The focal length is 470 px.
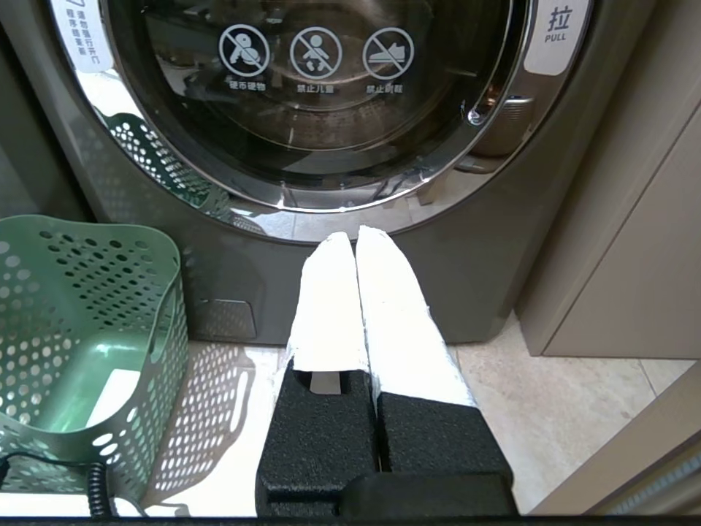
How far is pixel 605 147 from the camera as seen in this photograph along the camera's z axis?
632mm

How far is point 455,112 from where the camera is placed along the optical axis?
0.54 meters

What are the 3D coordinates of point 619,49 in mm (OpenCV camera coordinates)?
(274, -218, 504)

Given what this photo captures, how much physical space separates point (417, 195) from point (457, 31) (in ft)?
0.62

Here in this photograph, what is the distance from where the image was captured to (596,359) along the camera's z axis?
905mm

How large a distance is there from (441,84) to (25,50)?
45.0 centimetres

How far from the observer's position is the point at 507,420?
81.4 cm

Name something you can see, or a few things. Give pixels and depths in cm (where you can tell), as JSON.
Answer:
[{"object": "basket", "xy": [28, 328], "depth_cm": 72.0}, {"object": "black cable", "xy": [99, 489]}]

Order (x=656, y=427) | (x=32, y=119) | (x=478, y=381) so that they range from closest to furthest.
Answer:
(x=656, y=427)
(x=32, y=119)
(x=478, y=381)

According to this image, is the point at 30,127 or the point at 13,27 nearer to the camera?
the point at 13,27

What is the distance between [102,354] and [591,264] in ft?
2.71

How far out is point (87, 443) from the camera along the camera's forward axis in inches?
20.44

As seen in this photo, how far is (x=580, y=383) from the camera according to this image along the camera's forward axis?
0.87 m

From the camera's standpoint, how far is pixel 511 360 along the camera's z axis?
2.915 feet

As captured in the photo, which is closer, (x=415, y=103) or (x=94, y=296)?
(x=415, y=103)

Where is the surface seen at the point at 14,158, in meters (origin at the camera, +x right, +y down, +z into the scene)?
(-0.443, -0.137, 0.592)

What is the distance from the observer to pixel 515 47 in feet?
1.59

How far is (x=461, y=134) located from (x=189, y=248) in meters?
0.41
